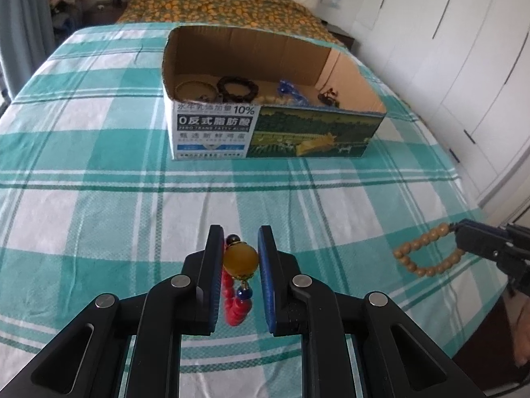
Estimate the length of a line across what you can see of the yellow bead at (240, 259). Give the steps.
Actual size ≈ 1.7 cm
Edges: (228, 273), (252, 247)
Apparent size = √((252 - 228)² + (273 - 247)²) = 35 px
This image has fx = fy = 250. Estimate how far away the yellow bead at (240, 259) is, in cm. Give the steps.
Depth = focal length · actual size / apparent size = 250 · 1.7 / 35 = 12.1 cm
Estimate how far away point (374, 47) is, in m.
2.150
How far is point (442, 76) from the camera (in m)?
1.422
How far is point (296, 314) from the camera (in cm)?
6.7
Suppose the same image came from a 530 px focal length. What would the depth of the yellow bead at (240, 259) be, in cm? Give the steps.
Depth = focal length · actual size / apparent size = 530 · 1.7 / 35 = 25.7 cm
